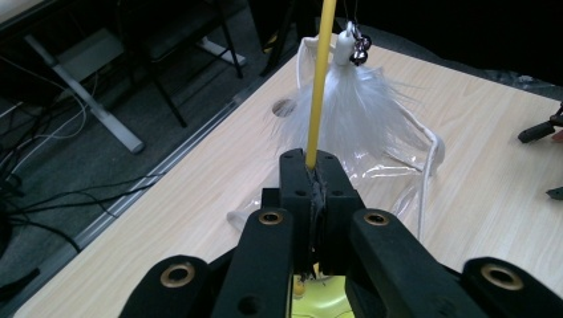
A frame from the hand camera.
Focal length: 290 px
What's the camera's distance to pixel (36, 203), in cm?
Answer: 136.1
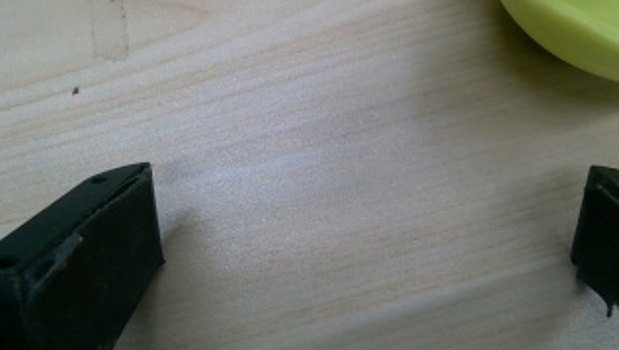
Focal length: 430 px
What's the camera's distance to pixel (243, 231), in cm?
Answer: 10.2
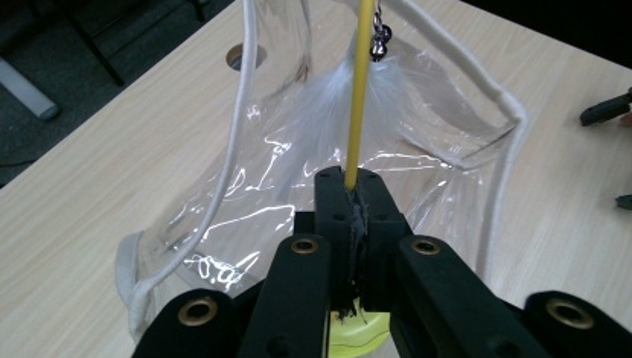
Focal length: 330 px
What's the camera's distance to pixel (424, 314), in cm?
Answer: 6.0
